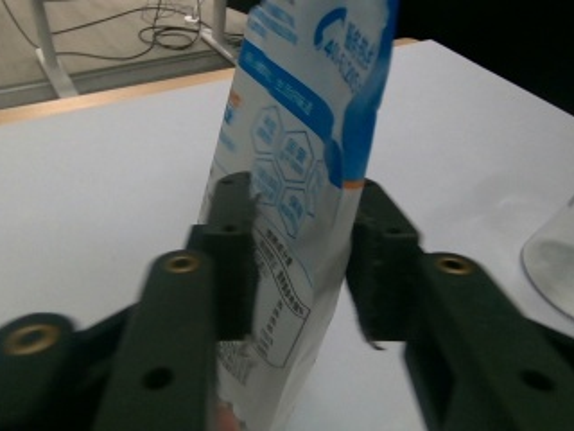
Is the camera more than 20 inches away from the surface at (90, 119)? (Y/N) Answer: N
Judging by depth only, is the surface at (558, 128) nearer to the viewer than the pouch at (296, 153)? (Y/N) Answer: N
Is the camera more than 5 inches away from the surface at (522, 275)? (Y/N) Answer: Y
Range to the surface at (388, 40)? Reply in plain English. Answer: The depth of the surface at (388, 40) is 2.9 inches.
